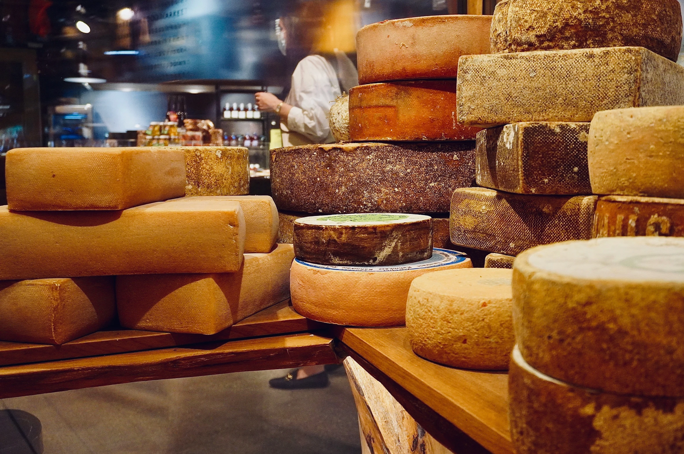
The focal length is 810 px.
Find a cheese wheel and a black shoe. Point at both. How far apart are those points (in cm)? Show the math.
Cheese wheel: pixel (371, 177), depth: about 198.1 cm
Black shoe: pixel (299, 382), depth: about 284.9 cm
Difference in the image plane: about 70.3 cm
Depth difference = 284.9 - 198.1 = 86.8 cm
Distance = sqrt(difference in the image plane^2 + depth difference^2) = sqrt(70.3^2 + 86.8^2) = 111.7 cm
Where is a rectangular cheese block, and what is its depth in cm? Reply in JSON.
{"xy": [92, 177], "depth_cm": 160.3}
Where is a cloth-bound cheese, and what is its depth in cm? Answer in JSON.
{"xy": [361, 289], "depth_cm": 163.7}
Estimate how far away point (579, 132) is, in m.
1.531
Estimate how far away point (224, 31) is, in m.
3.685
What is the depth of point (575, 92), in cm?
155.5
